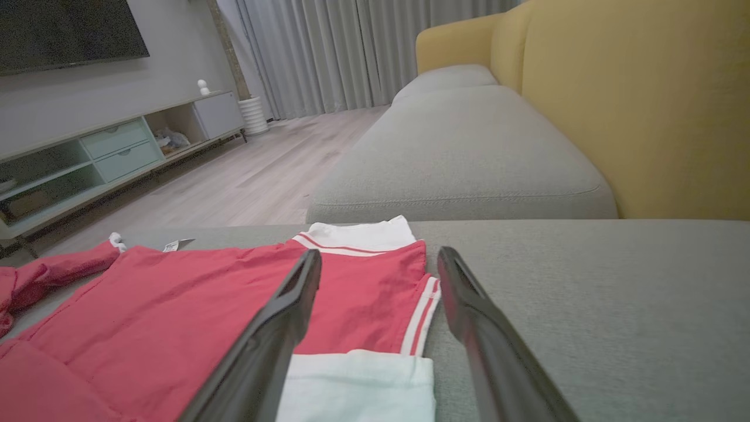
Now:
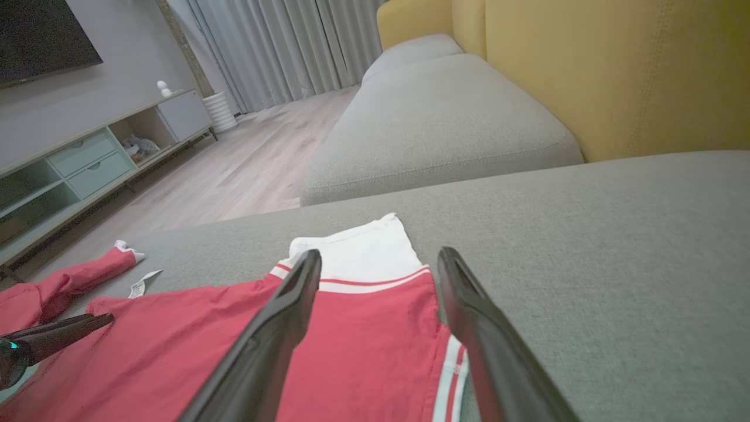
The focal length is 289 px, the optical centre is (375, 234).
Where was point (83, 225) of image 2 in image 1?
[104, 207]
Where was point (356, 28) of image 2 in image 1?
[395, 51]
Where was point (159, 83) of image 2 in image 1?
[200, 82]
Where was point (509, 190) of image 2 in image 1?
[530, 241]
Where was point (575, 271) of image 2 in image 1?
[603, 364]
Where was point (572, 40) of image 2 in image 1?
[616, 82]
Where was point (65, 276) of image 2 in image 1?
[43, 267]
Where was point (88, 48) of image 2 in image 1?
[138, 42]
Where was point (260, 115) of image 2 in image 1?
[291, 123]
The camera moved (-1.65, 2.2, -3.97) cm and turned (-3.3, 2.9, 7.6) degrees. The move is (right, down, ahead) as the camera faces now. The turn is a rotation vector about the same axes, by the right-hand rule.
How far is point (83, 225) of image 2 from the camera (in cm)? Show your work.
In image 1: (104, 207)
Lens distortion: too large to triangulate
Estimated depth ≈ 187.8 cm
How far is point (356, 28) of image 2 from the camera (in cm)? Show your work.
In image 1: (395, 51)
Lens distortion: small
Corrected for the turn = (395, 51) rotated by (3.3, -2.9, -7.6) degrees = (354, 27)
Parallax in x = 354 − 356 = -2 px, too small to triangulate
Estimated depth ≈ 311.5 cm
